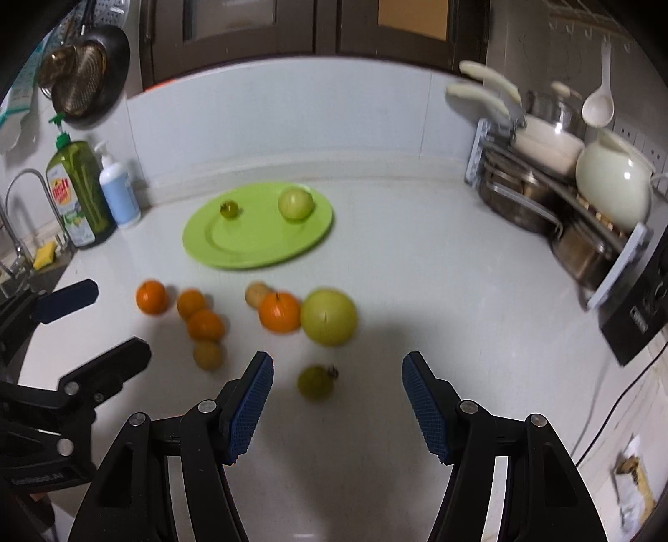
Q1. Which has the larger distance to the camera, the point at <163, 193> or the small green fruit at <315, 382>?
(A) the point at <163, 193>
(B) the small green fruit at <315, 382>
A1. A

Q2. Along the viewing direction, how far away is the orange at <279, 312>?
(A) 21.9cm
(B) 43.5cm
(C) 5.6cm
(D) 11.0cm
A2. A

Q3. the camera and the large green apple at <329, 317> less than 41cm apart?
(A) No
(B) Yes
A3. B

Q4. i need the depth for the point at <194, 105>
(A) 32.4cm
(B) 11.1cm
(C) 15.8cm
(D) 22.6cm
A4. A

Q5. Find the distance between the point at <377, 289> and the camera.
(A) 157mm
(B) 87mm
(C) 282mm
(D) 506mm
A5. C

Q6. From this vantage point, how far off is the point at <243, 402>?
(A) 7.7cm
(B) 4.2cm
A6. A

